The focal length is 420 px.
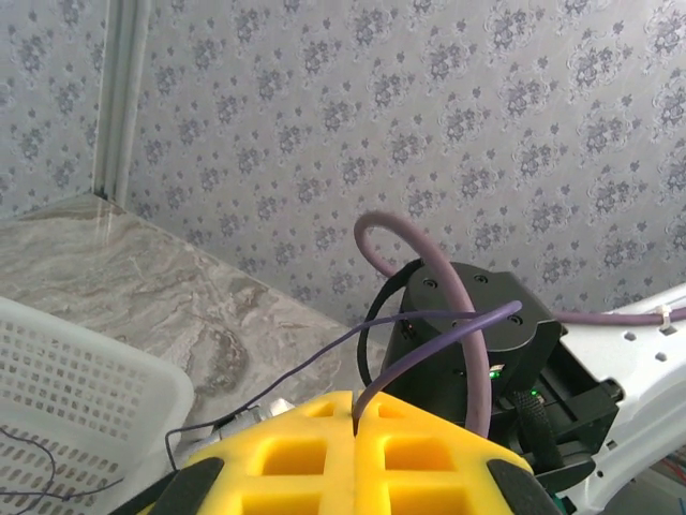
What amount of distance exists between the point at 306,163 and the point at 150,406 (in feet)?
1.408

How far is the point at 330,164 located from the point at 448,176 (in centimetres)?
18.5

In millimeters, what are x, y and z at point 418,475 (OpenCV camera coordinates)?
(10, 31, 60)

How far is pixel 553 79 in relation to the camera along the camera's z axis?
0.543 m

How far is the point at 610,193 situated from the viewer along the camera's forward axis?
57.9cm

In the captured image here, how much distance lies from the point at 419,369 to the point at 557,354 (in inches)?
4.78

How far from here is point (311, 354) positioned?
619 millimetres

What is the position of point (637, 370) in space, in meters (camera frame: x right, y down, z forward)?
(0.164, 0.064, 0.236)

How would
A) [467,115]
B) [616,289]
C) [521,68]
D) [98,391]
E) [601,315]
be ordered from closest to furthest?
[601,315]
[98,391]
[521,68]
[467,115]
[616,289]

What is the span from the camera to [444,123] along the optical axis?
602mm

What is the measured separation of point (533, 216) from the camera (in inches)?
24.35

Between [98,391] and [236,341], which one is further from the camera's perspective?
[236,341]

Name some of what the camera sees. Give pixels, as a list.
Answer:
- purple strand (418, 356)

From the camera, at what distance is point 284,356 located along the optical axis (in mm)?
595

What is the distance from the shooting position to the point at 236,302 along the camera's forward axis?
652 mm

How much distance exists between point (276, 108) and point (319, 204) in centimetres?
16.5

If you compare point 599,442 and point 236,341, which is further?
point 236,341

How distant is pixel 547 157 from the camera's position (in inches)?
22.92
